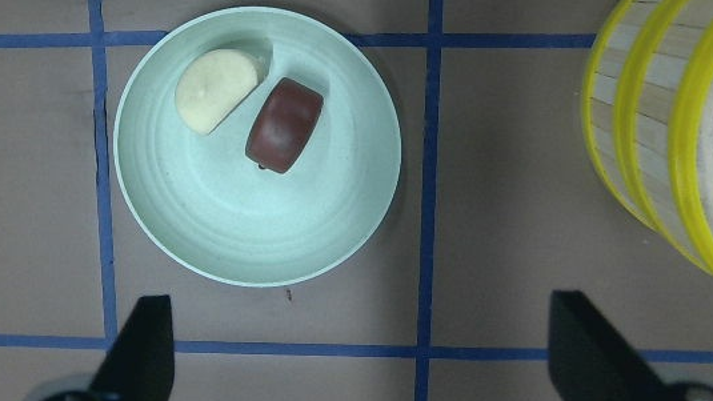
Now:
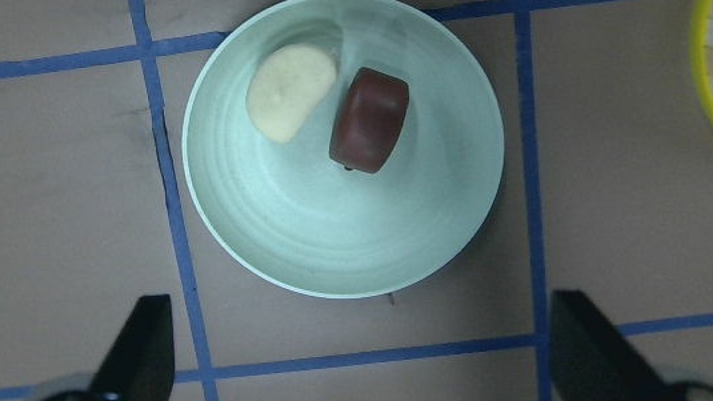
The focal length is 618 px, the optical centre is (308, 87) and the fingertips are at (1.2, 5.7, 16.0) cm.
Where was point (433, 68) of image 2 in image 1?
[349, 87]
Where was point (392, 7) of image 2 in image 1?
[316, 27]
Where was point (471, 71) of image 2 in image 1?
[379, 93]
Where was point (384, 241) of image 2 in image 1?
[287, 239]
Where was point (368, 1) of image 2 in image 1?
[295, 20]
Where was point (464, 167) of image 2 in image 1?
[365, 180]
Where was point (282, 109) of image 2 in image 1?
[205, 103]
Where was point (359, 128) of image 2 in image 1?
[272, 131]
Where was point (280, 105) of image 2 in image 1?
[203, 100]
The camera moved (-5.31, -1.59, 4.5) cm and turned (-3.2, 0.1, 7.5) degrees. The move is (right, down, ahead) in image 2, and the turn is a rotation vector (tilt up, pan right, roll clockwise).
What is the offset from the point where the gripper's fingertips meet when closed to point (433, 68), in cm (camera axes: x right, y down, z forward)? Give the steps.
In image 1: (349, 87)
Lens distortion: small
Corrected for the turn = (349, 87) rotated by (3.2, -0.1, -7.5) degrees = (345, 47)
Disparity in x = 345 - 433 = -88 px
Pixels from centre = 345 - 308 = 37 px
Depth = (focal length * move right - pixels from centre * move ahead) / disparity = (618 * (-5.31) - 37 * 4.5) / (-88) = (-3281.58 - 166.5) / (-88) = -3448.08 / (-88) = 39.2 cm
Right of the camera = (x - centre x) * depth / focal length = (433 - 308) * 39.2 / 618 = 7.9 cm
Down from the camera = (y - centre y) * depth / focal length = (68 - 87) * 39.2 / 618 = -1.2 cm
From the fingertips = (right, down, depth) - fingertips = (7.9, -1.2, 39.2) - (1.2, 5.7, 16.0) = (6.7, -6.9, 23.2) cm
Between the fingers? no
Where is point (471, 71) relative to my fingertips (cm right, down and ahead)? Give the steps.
In image 1: (379, 93)
Lens distortion: small
Corrected for the turn = (379, 93) rotated by (3.2, -0.1, -7.5) degrees = (376, 49)
Disparity in x = 376 - 471 = -95 px
Pixels from centre = 376 - 308 = 68 px
Depth = (focal length * move right - pixels from centre * move ahead) / disparity = (618 * (-5.31) - 68 * 4.5) / (-95) = (-3281.58 - 306) / (-95) = -3587.58 / (-95) = 37.8 cm
Right of the camera = (x - centre x) * depth / focal length = (471 - 308) * 37.8 / 618 = 10.0 cm
Down from the camera = (y - centre y) * depth / focal length = (71 - 87) * 37.8 / 618 = -1.0 cm
From the fingertips = (right, down, depth) - fingertips = (10.0, -1.0, 37.8) - (1.2, 5.7, 16.0) = (8.8, -6.7, 21.8) cm
Between the fingers? no
